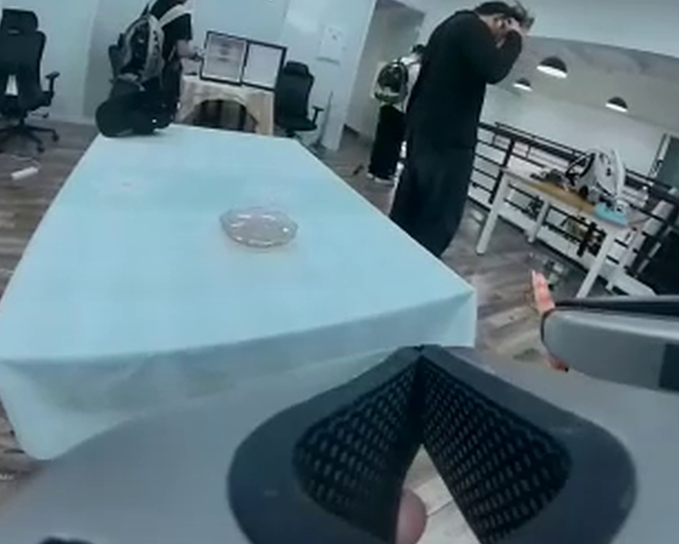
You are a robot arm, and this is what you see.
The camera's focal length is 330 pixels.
The distance from the camera to the spot at (418,323) is 61.8 centimetres.
In camera coordinates, the spot at (294,69) has a depth of 351.1 centimetres.
Seen from the camera, of the spot at (471,474) and the spot at (318,87) the further one is the spot at (318,87).
The scene depth at the spot at (163,180) is 82.7 centimetres.
In this photo, of the spot at (553,189) and the spot at (422,287), the one closer to the camera is the spot at (422,287).
